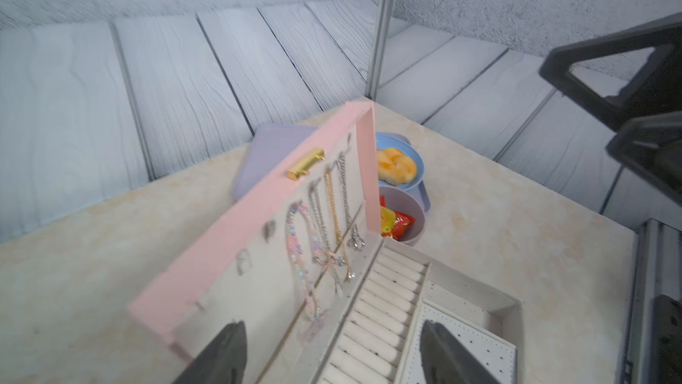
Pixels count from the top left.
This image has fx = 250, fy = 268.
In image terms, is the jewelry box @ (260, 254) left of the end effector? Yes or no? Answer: Yes.
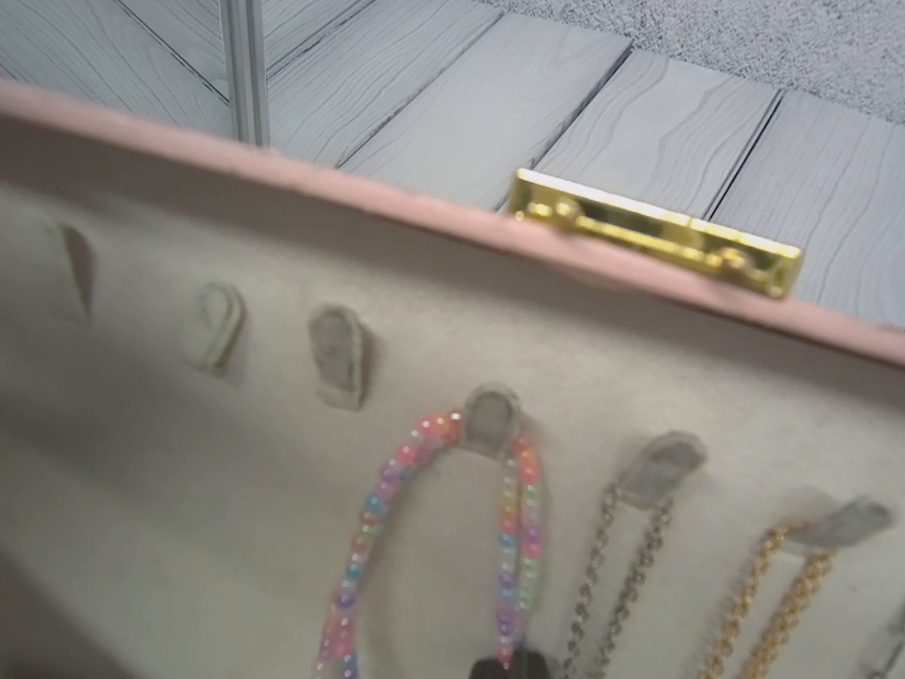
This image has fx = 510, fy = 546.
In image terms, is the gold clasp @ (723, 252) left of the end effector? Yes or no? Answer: No.
